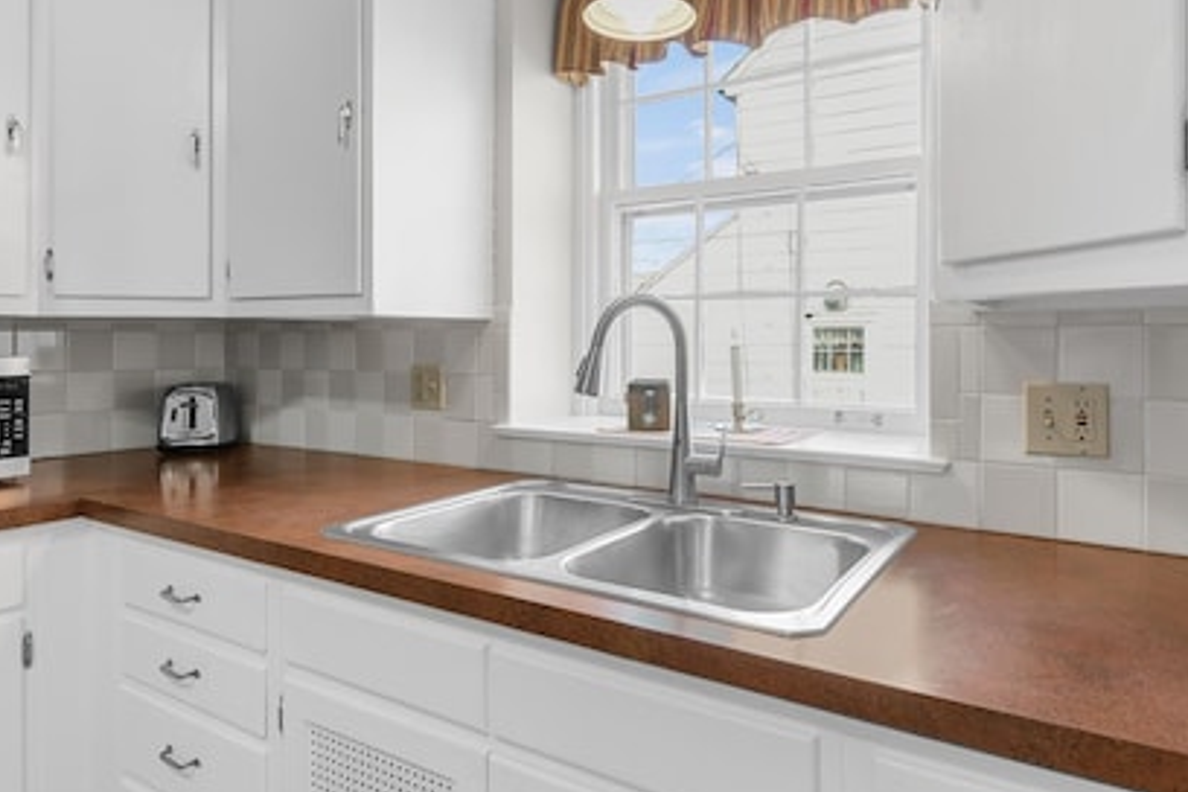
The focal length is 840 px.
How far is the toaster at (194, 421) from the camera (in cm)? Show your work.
Edge pixels: (158, 416), (241, 416)
Real span ≈ 22.8 cm
Span in the image = 241 - 158 = 83 px
Depth = focal length · real span / span in the image = 840 · 22.8 / 83 = 230.7 cm
